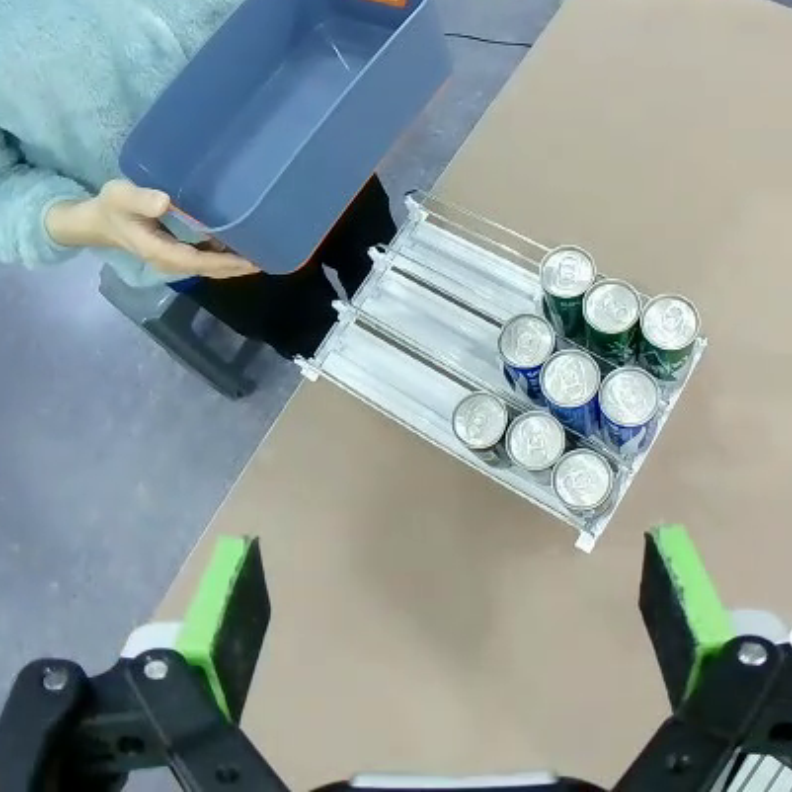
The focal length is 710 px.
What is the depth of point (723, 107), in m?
0.814
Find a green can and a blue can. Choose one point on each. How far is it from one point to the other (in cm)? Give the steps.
Green can: at (670, 318), depth: about 59.2 cm
Blue can: at (631, 397), depth: about 57.6 cm
Offset across the image: about 7.6 cm
Depth offset = 59.2 - 57.6 = 1.6 cm
Distance = sqrt(offset across the image^2 + depth offset^2) = sqrt(7.6^2 + 1.6^2) = 7.8 cm
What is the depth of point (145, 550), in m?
1.738
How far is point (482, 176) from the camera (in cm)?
85.2
